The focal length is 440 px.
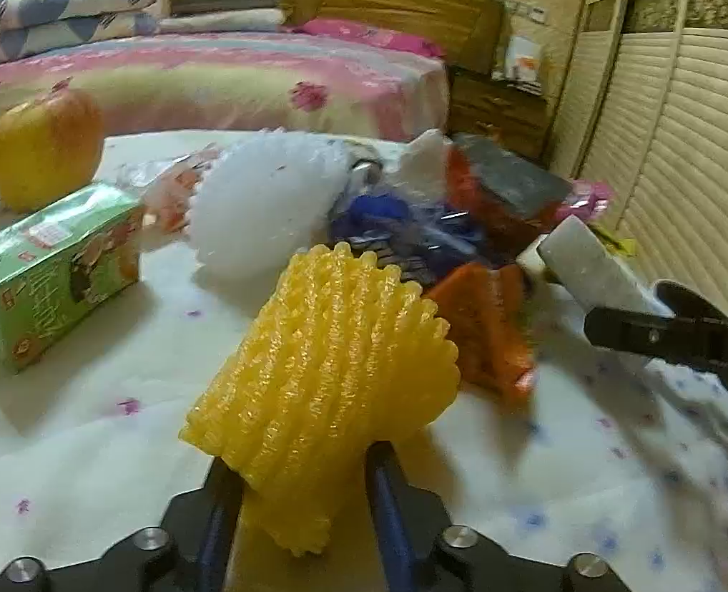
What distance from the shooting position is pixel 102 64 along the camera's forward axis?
2.563 feet

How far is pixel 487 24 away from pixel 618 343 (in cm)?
258.8

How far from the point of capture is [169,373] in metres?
0.167

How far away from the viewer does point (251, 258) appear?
0.215 metres

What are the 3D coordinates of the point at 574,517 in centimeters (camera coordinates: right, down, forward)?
(8.8, 8.5, 14.7)

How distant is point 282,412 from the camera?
0.101 m

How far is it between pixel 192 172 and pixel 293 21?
2620 millimetres

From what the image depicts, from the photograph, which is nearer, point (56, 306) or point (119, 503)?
point (119, 503)

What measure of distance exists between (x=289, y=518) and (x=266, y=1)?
2181 mm

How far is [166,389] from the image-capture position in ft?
0.525

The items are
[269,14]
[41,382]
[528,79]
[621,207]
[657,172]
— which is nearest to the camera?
[41,382]

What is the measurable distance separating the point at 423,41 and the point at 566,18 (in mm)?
1026

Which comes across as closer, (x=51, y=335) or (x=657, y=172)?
(x=51, y=335)

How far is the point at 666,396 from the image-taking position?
0.222 m

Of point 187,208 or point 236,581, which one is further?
point 187,208

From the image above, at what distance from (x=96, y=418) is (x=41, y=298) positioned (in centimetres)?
6.0

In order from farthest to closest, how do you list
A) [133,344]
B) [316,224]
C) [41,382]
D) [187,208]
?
1. [187,208]
2. [316,224]
3. [133,344]
4. [41,382]

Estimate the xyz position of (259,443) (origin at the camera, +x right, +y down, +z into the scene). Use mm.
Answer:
(-24, 34, 96)

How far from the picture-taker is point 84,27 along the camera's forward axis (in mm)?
1210

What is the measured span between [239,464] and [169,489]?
5.5 cm

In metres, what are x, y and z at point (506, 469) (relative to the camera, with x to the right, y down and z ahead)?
(0.059, 0.068, 0.162)

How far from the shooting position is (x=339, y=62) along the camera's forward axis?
89.5 cm

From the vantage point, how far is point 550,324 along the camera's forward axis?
0.252 m
